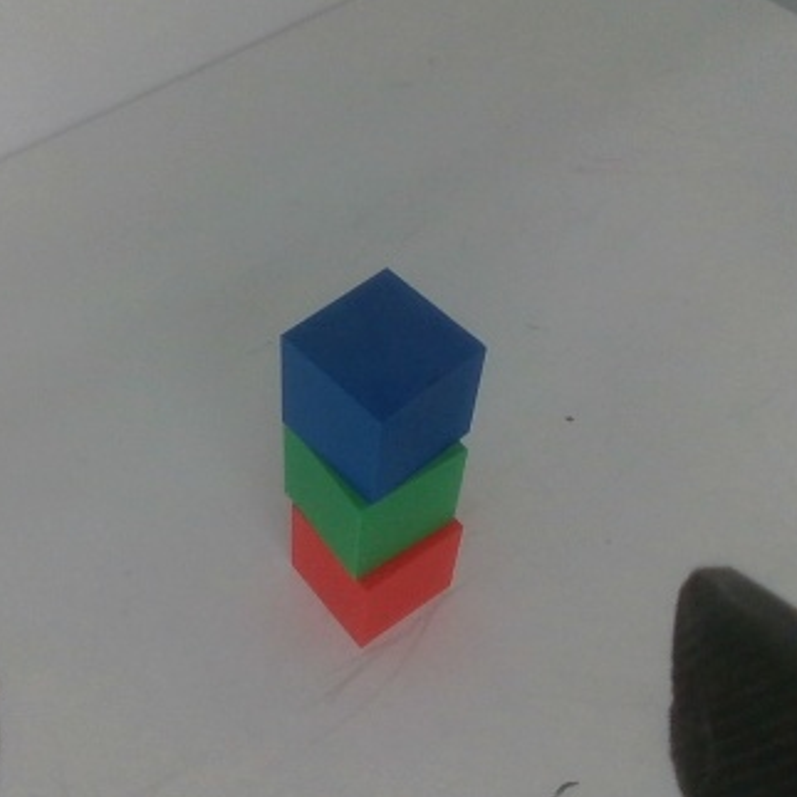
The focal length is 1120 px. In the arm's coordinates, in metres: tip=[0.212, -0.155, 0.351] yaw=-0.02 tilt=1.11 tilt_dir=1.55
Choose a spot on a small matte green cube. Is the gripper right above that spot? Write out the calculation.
Small matte green cube: pixel (367, 530)
Where the gripper would land: below the picture
Gap right in the picture ≈ 0.016 m
Gap up in the picture ≈ 0.173 m
Picture right, in the arm's axes = (cos(yaw), sin(yaw)) = (cos(-0.02), sin(-0.02)) = (1.000, -0.020)
Picture up, in the arm's axes = (-sin(yaw), cos(yaw)) = (0.020, 1.000)
Move = gap right * picture right + gap up * picture up = 0.016 * (1.000, -0.020) + 0.173 * (0.020, 1.000) = (0.019, 0.173) m
Target = tip + move = (0.212, -0.155) + (0.019, 0.173) = (0.231, 0.018) m
Distance to move = sqrt(0.019^2 + 0.173^2) = 0.174 m
Lined up (within 0.02 m)? 0.174 >= 0.02, so no
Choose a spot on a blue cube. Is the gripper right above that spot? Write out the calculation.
Blue cube: pixel (384, 357)
Where the gripper would land: below the picture
Gap right in the picture ≈ 0.021 m
Gap up in the picture ≈ 0.193 m
Picture right, in the arm's axes = (cos(yaw), sin(yaw)) = (cos(-0.02), sin(-0.02)) = (1.000, -0.020)
Picture up, in the arm's axes = (-sin(yaw), cos(yaw)) = (0.020, 1.000)
Move = gap right * picture right + gap up * picture up = 0.021 * (1.000, -0.020) + 0.193 * (0.020, 1.000) = (0.025, 0.193) m
Target = tip + move = (0.212, -0.155) + (0.025, 0.193) = (0.237, 0.038) m
Distance to move = sqrt(0.025^2 + 0.193^2) = 0.195 m
Lined up (within 0.02 m)? 0.195 >= 0.02, so no
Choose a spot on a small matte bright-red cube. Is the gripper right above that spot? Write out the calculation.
Small matte bright-red cube: pixel (372, 600)
Where the gripper would land: below the picture
Gap right in the picture ≈ 0.018 m
Gap up in the picture ≈ 0.174 m
Picture right, in the arm's axes = (cos(yaw), sin(yaw)) = (cos(-0.02), sin(-0.02)) = (1.000, -0.020)
Picture up, in the arm's axes = (-sin(yaw), cos(yaw)) = (0.020, 1.000)
Move = gap right * picture right + gap up * picture up = 0.018 * (1.000, -0.020) + 0.174 * (0.020, 1.000) = (0.021, 0.174) m
Target = tip + move = (0.212, -0.155) + (0.021, 0.174) = (0.233, 0.019) m
Distance to move = sqrt(0.021^2 + 0.174^2) = 0.175 m
Lined up (within 0.02 m)? 0.175 >= 0.02, so no
